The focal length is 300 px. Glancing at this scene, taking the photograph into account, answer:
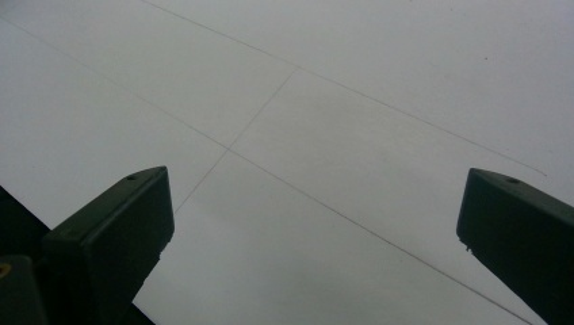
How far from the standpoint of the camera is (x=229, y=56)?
257 mm

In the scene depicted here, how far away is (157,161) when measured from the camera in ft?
0.696

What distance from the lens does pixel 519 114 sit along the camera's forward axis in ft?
0.695

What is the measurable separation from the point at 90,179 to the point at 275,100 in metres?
0.146

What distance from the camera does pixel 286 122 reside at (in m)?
0.221

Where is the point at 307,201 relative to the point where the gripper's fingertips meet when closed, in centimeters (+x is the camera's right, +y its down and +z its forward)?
(0.5, 1.9, 7.9)

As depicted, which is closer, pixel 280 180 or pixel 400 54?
pixel 280 180

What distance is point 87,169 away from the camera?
0.212 metres

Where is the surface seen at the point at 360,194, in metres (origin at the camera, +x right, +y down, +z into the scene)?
(0.048, 0.021, 0.191)

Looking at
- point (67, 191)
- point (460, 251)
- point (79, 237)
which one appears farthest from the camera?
point (67, 191)

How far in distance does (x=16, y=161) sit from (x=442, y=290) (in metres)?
0.302

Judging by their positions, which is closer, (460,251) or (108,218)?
(108,218)

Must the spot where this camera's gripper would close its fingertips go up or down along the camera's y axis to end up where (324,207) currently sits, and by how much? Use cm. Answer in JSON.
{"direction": "down", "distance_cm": 2.3}

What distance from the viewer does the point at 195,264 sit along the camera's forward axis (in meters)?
0.177

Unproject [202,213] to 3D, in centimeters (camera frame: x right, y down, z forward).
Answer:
(-5.5, 3.3, 19.2)

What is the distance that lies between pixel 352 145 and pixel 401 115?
0.149 feet

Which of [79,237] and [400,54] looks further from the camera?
[400,54]

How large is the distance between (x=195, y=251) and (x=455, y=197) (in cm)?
16.7

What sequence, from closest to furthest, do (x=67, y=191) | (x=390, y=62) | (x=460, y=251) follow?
(x=460, y=251) < (x=67, y=191) < (x=390, y=62)

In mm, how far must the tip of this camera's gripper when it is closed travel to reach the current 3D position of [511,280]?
66

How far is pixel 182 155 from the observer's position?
0.213m

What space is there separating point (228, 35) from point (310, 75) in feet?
0.296

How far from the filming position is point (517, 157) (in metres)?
0.197

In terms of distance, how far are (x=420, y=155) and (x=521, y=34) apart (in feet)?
0.513

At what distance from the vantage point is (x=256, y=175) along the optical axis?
0.202 metres

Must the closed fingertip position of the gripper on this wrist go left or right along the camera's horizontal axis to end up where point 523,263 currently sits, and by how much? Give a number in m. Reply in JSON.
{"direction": "right", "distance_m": 0.048}

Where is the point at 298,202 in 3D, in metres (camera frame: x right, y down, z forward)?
(0.008, 0.026, 0.191)
